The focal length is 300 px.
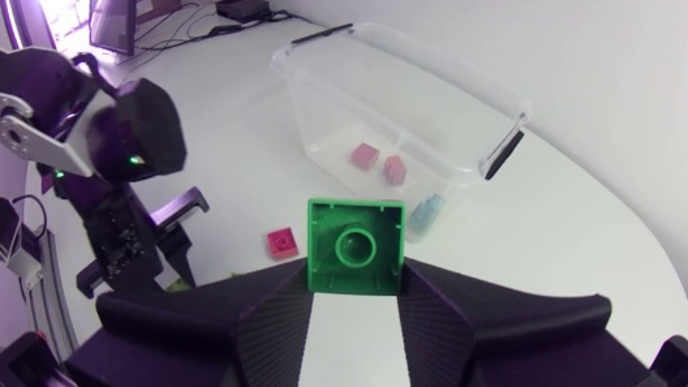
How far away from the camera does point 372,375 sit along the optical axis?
0.276 meters

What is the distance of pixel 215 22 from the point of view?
900mm

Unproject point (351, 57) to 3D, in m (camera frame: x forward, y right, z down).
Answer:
(0.423, 0.009, -0.208)

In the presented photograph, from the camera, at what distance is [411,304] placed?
0.267 ft

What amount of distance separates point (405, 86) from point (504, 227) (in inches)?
10.22

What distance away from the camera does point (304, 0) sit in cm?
81.5

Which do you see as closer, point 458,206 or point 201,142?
point 458,206

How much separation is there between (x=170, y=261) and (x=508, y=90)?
0.415m

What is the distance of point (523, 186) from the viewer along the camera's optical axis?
0.440 meters

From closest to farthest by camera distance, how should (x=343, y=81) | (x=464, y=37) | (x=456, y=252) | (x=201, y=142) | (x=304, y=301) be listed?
(x=304, y=301)
(x=456, y=252)
(x=343, y=81)
(x=201, y=142)
(x=464, y=37)

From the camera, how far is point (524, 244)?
1.224ft

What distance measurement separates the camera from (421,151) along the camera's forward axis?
234mm

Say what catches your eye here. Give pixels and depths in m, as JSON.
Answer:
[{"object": "dark green brick", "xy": [358, 243], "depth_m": 0.101}]

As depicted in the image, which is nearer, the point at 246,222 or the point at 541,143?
the point at 246,222

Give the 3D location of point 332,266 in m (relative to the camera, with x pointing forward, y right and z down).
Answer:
(0.102, -0.004, 0.026)

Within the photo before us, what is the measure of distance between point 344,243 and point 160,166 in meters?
0.142

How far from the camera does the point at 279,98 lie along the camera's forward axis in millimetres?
572

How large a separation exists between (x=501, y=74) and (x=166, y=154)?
0.617 m
